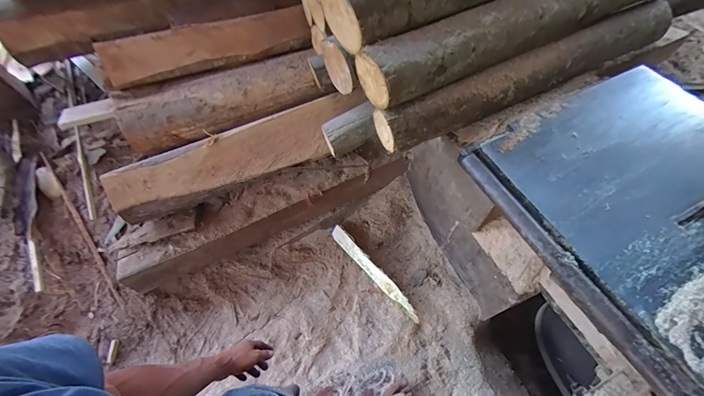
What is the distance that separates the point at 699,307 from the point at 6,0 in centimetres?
229.6

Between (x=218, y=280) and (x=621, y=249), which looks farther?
(x=218, y=280)

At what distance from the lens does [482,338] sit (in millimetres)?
1634

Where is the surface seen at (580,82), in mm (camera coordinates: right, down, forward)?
(779, -394, 1072)

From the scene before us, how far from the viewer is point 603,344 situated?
0.873 meters

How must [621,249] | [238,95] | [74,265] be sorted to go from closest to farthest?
[621,249], [238,95], [74,265]

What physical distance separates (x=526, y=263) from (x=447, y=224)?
34.4 cm

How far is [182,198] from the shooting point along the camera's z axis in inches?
44.28

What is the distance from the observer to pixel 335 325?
1.360 meters

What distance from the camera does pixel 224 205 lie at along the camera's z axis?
50.92 inches

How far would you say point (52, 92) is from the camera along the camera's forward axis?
1.437 meters

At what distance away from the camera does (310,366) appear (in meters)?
1.282

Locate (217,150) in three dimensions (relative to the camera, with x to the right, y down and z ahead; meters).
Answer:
(-0.472, -0.168, 1.105)

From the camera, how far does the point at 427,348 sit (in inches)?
51.13

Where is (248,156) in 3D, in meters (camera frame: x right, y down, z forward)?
(-0.375, -0.150, 1.137)

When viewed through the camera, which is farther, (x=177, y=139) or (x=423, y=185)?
(x=423, y=185)

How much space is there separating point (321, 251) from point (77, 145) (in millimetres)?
1100

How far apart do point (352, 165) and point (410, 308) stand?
65.6 centimetres

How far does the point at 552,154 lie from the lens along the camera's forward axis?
82.0cm

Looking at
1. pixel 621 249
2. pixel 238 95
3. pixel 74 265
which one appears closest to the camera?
pixel 621 249

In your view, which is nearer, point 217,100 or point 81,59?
point 217,100

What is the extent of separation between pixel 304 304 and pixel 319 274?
148mm

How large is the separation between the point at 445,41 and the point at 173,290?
139.5cm
